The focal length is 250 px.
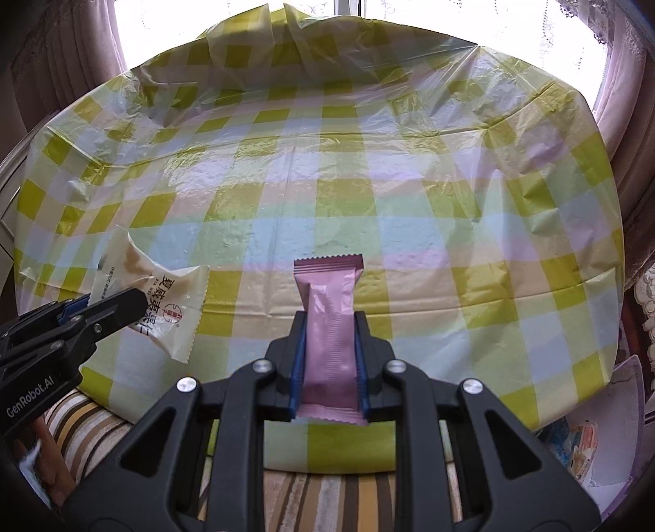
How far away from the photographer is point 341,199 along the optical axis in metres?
0.237

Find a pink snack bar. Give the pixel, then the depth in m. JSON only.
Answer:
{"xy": [329, 327], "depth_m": 0.101}

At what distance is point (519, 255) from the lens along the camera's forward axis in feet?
0.627

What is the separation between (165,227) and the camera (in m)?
0.224

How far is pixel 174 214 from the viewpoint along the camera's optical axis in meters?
0.235

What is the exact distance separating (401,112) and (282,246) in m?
0.298

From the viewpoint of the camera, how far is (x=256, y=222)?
22.2 centimetres

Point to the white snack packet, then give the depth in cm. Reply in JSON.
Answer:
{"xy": [164, 303], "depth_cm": 12.2}

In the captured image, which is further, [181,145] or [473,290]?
[181,145]

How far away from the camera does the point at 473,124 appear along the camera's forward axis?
0.952ft

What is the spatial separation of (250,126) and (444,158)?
0.290 m

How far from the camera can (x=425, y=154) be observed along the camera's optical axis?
0.926ft

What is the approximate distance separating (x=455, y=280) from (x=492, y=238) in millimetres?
66

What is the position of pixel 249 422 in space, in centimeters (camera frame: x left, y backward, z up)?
(2.2, -5.4, -4.5)

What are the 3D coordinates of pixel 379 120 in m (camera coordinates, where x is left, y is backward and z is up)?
(-0.073, -0.339, 0.205)

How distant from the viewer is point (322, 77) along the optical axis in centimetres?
42.2

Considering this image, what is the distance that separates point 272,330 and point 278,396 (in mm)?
99

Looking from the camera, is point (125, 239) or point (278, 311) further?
point (278, 311)

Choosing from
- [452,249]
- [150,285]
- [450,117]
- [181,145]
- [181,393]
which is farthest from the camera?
[181,145]
